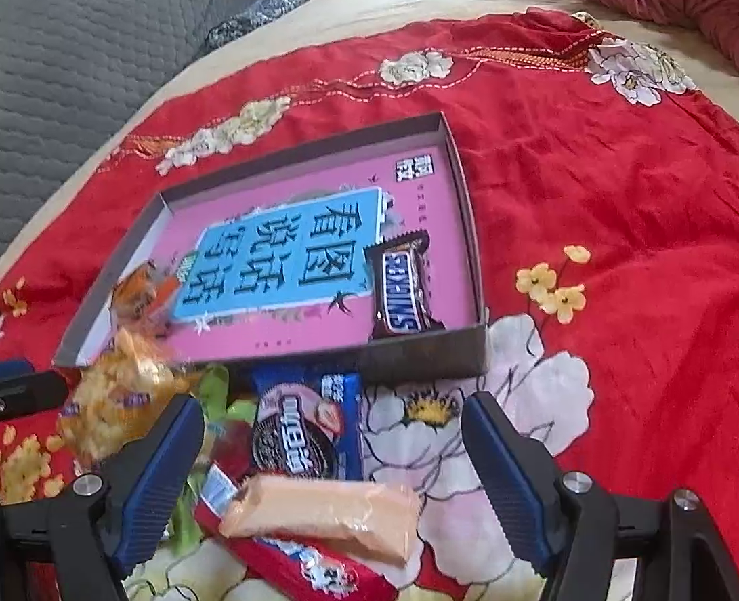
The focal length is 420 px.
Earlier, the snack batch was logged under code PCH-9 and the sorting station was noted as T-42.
How much distance separates the camera from the orange wafer pack at [324, 515] (mm)? Digits only.
=> 143
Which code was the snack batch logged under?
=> PCH-9
Seen from the camera, which is farther off, pixel [197, 91] or pixel [494, 333]?
=> pixel [197, 91]
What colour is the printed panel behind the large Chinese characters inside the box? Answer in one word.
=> Blue
Which is nearer to the camera, would you say: pixel [499, 451] or pixel [459, 583]?
=> pixel [499, 451]
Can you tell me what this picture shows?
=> A gripper's two jaws reach towards several wrapped snacks lying on a red floral cloth, beside an open box with a Snickers and another wrapped snack inside.
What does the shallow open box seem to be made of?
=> It seems to be made of cardboard.
